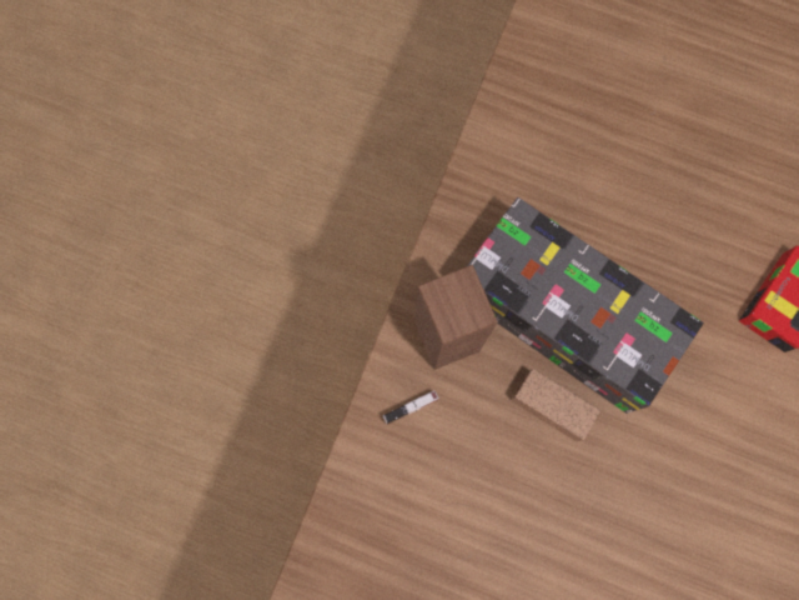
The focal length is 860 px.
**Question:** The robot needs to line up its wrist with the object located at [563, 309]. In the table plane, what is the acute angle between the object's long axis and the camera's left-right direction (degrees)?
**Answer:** 36 degrees.

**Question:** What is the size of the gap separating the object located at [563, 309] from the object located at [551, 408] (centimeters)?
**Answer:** 1.7 cm.

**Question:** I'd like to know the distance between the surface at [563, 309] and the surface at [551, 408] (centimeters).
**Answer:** 8.8 cm.

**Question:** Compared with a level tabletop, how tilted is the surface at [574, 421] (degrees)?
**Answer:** 0 degrees.

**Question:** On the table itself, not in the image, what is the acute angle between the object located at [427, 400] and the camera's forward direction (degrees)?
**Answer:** 64 degrees.

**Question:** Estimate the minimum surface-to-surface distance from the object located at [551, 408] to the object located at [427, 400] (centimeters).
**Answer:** 6.5 cm.

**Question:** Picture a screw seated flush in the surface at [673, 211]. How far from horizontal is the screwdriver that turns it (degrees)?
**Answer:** 90 degrees.

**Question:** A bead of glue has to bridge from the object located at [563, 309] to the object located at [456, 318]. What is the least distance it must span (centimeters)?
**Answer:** 0.6 cm.

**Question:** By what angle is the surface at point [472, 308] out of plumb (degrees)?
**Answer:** 90 degrees.

